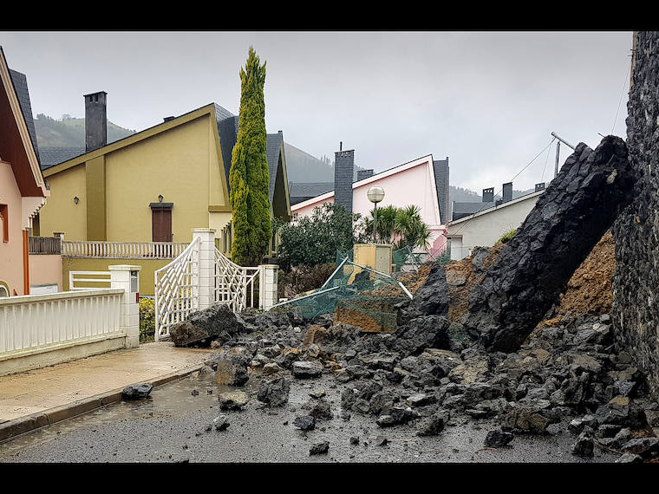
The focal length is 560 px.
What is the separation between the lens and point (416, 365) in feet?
26.2

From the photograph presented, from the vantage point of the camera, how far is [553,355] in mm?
8030

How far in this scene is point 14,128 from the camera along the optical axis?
14187mm

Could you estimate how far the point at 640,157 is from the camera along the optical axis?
7.10 metres

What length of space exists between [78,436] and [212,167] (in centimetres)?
1694

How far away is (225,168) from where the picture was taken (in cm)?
2150

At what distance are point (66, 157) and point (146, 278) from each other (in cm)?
1074

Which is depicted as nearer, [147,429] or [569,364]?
[147,429]

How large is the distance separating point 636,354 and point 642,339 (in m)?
0.40

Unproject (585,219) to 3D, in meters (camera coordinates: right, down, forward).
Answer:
(3.73, -0.40, 8.16)

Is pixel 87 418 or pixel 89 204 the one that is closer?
pixel 87 418

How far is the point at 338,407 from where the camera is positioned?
248 inches

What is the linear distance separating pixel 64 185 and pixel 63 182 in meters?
0.11

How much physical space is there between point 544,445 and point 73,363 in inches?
257

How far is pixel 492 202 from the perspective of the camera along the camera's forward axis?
137ft

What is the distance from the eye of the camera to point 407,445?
4897mm

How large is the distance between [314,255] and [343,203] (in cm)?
1025

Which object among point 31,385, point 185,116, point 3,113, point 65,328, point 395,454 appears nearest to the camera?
point 395,454

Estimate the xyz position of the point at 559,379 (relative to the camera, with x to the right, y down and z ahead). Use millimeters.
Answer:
(2721, 1562, 6628)

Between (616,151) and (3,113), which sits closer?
(616,151)

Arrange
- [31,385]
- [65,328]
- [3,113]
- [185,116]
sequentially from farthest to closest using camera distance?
[185,116], [3,113], [65,328], [31,385]

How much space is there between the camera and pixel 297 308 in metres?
13.9

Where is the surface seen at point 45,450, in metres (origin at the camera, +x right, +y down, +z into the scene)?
(-2.35, 1.68, 4.67)
